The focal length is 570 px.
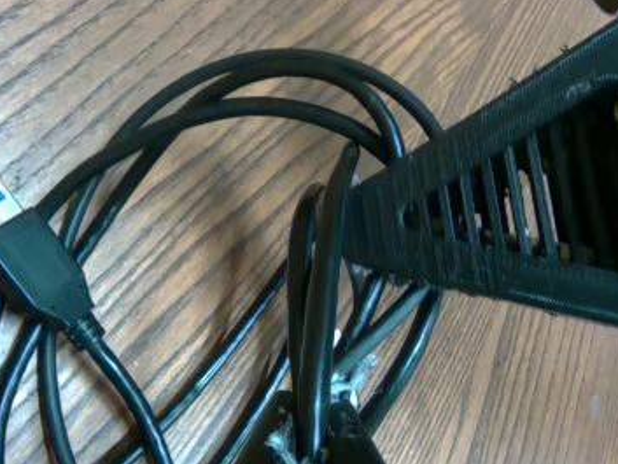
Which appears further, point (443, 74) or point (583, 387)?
point (583, 387)

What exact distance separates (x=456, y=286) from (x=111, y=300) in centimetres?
9.8

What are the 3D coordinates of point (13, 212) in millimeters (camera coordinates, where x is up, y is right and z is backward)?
(5, -70, -135)

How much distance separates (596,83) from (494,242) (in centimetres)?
3.6

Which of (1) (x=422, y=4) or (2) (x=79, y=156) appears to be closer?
(2) (x=79, y=156)

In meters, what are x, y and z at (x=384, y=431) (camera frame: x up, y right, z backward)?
(-0.075, 0.028, -0.215)

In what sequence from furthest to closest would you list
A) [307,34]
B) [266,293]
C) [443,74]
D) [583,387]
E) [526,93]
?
[583,387], [443,74], [307,34], [266,293], [526,93]

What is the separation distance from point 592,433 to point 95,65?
0.981 feet

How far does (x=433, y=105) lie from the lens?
0.276 meters

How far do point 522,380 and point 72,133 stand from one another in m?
0.227

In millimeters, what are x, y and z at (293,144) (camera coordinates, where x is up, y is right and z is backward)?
(33, -6, -216)

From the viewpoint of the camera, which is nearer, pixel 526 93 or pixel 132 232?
pixel 526 93

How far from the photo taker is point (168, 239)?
0.178 m

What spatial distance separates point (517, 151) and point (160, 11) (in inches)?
5.30

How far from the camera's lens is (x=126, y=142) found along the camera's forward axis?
0.539ft

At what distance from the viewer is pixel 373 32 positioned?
26.0 centimetres

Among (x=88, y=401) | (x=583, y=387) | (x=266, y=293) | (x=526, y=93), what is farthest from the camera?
(x=583, y=387)

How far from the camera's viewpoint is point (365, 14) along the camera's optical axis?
0.259m

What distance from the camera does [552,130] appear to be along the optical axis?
4.33 inches

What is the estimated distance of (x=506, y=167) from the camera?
0.115 meters

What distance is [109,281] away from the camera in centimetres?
16.4

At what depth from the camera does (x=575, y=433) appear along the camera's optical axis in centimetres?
29.3
